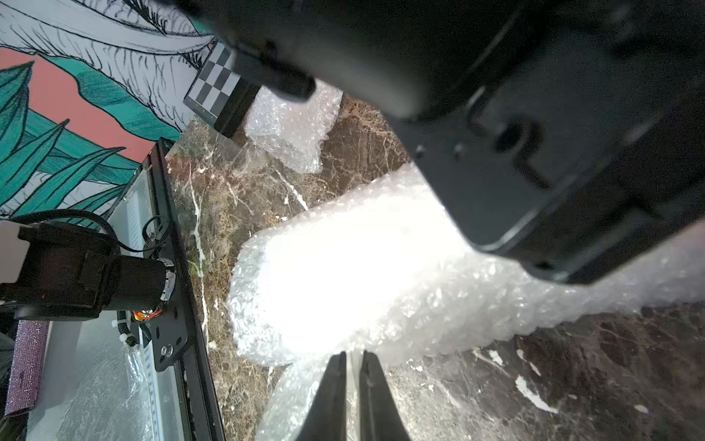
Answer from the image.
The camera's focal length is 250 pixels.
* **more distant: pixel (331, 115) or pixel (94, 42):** Pixel (94, 42)
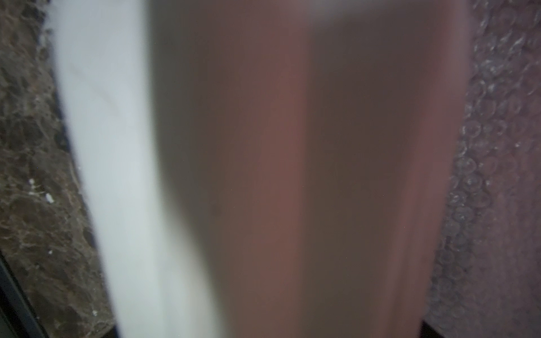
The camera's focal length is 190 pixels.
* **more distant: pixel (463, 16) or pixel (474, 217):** Pixel (474, 217)
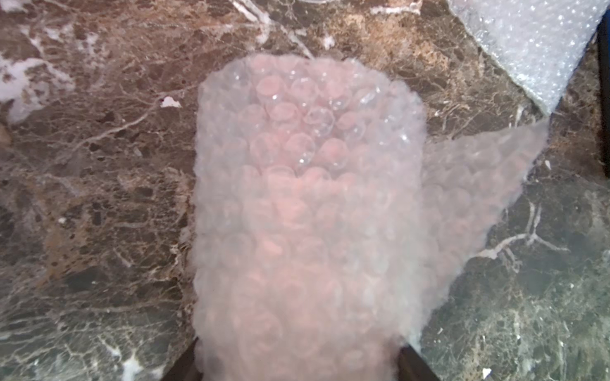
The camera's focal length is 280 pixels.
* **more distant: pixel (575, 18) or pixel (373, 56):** Pixel (575, 18)
